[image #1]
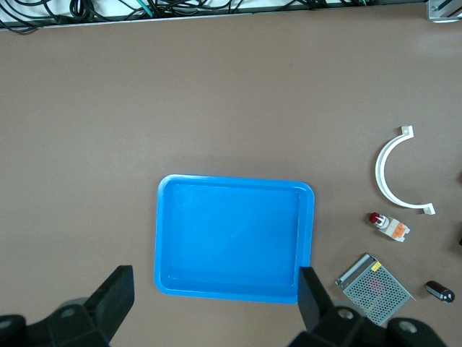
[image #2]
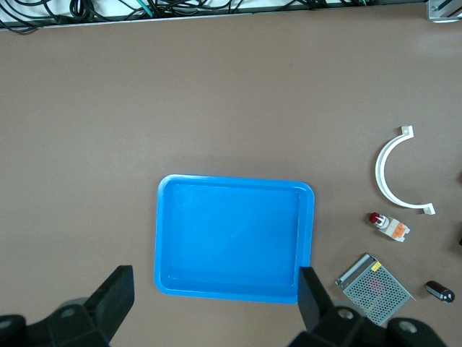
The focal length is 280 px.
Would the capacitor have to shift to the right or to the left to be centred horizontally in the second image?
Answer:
Left.
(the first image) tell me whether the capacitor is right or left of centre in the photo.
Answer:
Right.
